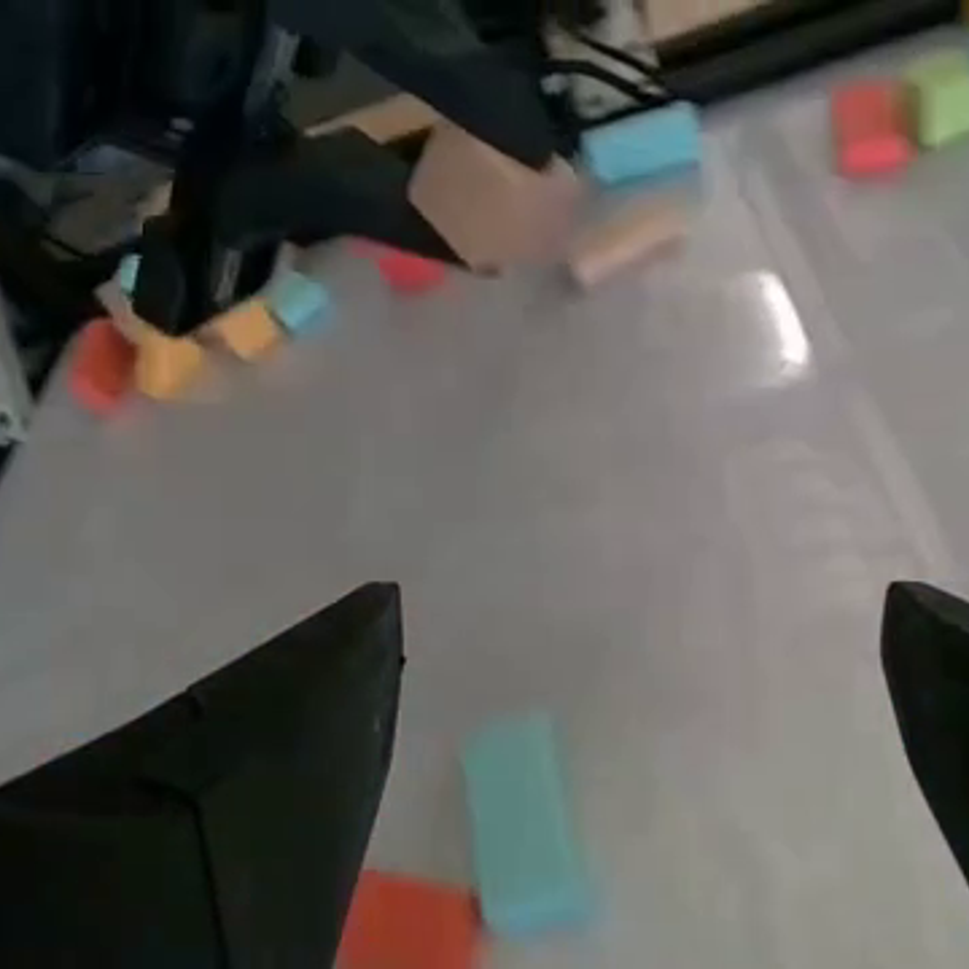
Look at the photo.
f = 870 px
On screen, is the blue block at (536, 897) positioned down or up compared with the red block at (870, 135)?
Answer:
down
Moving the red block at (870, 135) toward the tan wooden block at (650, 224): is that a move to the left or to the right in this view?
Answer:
left
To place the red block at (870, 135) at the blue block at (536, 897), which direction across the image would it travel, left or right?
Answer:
left
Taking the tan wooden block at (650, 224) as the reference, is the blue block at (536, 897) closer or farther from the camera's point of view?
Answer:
closer
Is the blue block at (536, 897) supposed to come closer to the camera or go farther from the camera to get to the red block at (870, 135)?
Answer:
farther
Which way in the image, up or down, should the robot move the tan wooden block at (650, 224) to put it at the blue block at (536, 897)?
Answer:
down
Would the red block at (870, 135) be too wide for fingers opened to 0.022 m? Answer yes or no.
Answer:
yes
